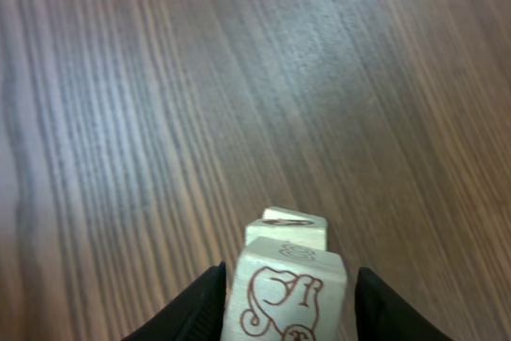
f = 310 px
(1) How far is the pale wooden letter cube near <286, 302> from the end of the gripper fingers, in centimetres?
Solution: 1.3 centimetres
